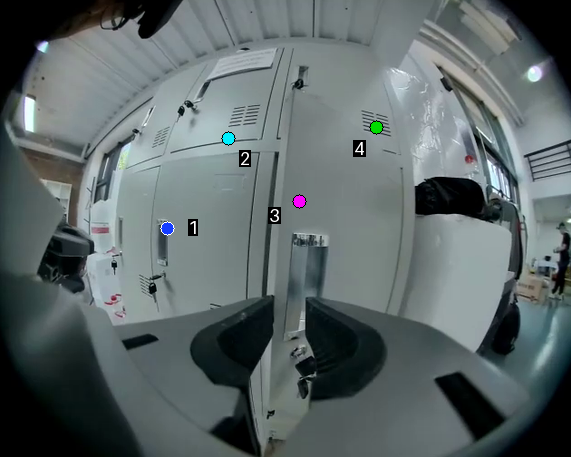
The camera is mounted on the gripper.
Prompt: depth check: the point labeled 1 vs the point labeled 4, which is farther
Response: point labeled 1

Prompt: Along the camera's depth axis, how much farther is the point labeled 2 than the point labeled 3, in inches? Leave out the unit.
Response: 2

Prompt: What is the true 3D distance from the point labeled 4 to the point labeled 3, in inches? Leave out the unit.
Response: 10

